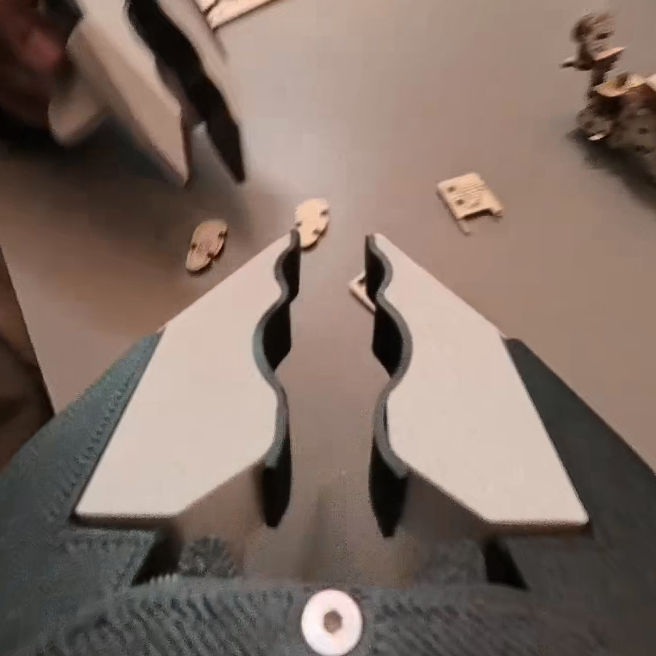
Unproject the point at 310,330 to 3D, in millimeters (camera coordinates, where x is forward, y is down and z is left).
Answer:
(211, 0, 8)

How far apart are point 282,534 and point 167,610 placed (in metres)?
0.13

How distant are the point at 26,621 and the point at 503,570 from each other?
0.06 metres

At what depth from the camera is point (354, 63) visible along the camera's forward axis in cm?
29.4

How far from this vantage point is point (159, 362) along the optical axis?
8.9 cm

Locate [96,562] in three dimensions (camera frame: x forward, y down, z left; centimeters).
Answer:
(6.2, 2.7, 2.7)

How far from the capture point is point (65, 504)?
0.07m

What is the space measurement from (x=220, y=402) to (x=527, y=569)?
0.05m

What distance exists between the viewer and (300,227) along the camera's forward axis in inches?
9.15

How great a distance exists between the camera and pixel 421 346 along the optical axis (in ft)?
0.30

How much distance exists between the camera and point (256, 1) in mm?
320

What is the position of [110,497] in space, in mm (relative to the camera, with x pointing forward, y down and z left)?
(69, 22, 29)

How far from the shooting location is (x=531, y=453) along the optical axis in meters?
0.07

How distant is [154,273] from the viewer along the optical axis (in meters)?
0.23

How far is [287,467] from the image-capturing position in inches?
3.13
